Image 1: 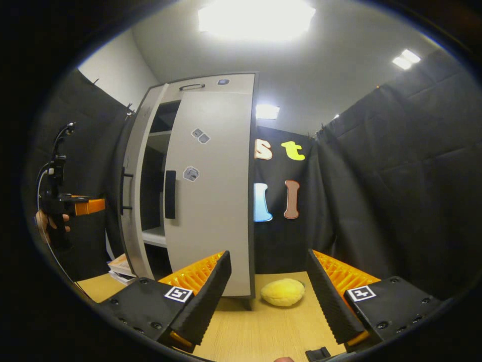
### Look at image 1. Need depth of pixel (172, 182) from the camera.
The camera is 43.8 centimeters from pixel (172, 182).

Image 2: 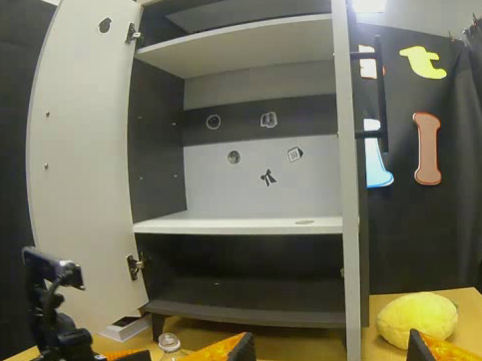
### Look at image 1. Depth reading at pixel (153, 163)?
It's roughly 72.5 centimeters from the lens.

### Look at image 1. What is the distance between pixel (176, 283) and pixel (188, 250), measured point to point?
About 39.3 centimeters, straight-line.

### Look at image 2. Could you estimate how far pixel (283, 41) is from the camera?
64.5 centimeters.

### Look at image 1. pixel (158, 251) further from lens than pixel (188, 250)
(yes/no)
yes

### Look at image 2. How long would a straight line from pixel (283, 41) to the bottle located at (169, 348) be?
Estimated: 68.1 centimeters.

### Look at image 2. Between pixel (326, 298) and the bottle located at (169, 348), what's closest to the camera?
It's the bottle located at (169, 348).

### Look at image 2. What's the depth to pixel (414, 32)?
I'd say 116.1 centimeters.

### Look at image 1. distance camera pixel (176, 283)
I'd say 8.6 centimeters.

